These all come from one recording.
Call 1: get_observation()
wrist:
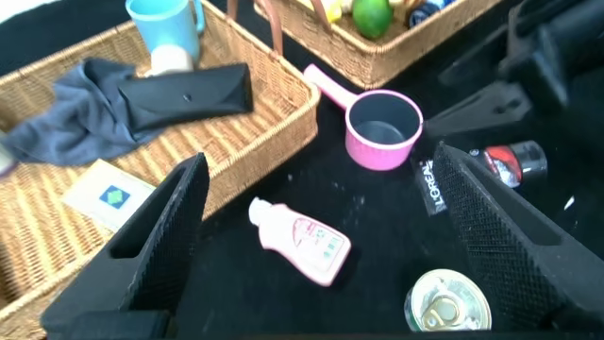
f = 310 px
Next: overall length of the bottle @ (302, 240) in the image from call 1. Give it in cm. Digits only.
11.4
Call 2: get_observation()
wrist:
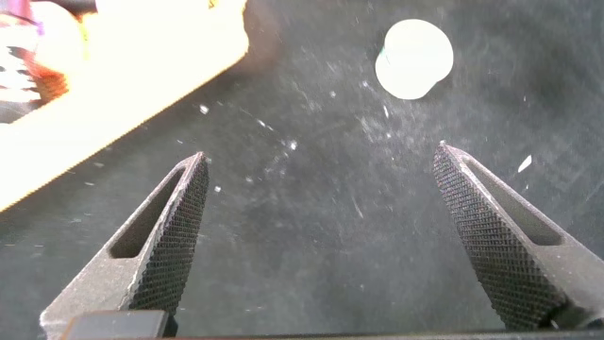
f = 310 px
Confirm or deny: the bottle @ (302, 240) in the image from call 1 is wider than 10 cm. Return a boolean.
False
